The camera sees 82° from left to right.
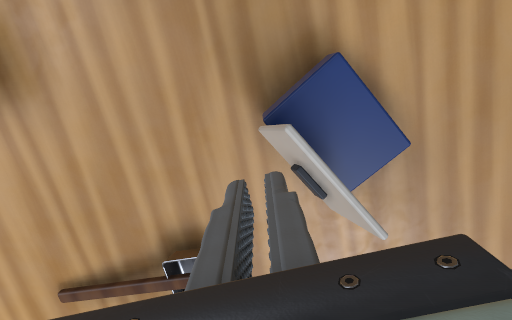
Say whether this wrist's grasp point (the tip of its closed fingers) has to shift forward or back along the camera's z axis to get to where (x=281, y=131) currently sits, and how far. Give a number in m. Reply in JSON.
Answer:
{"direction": "forward", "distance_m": 0.073}

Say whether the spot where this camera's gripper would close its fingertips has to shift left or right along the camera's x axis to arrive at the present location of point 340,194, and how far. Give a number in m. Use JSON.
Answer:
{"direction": "right", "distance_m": 0.074}

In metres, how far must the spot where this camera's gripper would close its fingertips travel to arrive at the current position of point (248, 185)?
0.260

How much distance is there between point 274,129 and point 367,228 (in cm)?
13.3

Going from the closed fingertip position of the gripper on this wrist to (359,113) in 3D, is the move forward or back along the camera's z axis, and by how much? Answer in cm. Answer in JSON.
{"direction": "forward", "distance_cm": 17.3}

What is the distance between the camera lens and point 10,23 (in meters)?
0.382

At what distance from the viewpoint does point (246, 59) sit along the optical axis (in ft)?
1.289

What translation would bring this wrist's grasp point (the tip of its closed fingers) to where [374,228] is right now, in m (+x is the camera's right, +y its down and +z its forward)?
(0.107, 0.042, 0.086)

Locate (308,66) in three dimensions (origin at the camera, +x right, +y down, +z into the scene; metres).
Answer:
(0.070, -0.125, 0.395)

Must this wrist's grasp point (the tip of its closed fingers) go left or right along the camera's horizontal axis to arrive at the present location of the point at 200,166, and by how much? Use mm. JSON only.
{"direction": "left", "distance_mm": 84}

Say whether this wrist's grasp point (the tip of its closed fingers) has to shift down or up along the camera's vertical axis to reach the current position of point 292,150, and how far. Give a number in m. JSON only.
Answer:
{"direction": "up", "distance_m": 0.030}

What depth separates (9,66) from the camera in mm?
397

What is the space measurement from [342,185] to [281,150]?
0.306 feet

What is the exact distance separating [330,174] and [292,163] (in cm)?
8.9

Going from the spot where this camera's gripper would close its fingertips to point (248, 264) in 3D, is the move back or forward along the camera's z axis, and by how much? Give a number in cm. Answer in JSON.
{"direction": "back", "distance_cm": 5.7}

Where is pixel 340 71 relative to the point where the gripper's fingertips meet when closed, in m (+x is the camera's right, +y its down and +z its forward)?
(0.097, -0.124, 0.159)

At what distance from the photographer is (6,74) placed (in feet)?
1.313

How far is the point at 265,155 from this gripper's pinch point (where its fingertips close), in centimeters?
24.7

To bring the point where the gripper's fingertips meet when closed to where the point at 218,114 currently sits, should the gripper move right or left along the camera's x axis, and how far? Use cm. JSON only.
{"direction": "left", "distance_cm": 5.4}

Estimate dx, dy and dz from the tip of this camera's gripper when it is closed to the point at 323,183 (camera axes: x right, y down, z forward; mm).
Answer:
(64, 2, 104)
